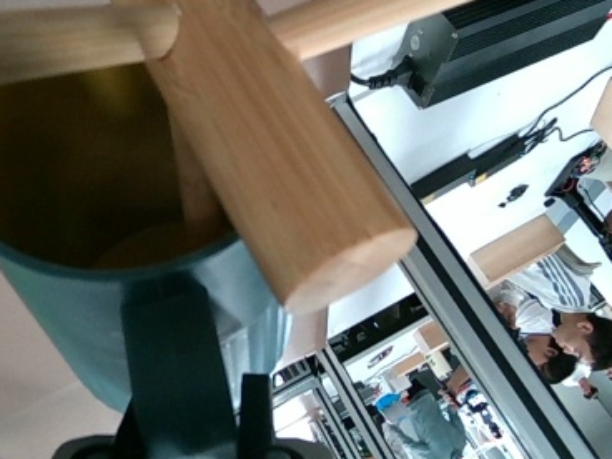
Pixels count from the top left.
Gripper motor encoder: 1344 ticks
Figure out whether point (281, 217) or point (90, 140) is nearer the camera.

point (281, 217)

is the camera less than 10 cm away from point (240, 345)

no

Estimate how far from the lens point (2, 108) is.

14.6 cm

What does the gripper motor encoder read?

The gripper motor encoder reads 1344 ticks.

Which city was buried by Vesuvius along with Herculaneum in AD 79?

Pompeii was buried along with Herculaneum in AD 79.

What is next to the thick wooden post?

A teal mug is next to the thick wooden post.

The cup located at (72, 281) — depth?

11.6 cm

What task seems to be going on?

The gripper seems to be hanging a mug on a wooden rack or taking it off.

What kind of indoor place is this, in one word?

Workshop

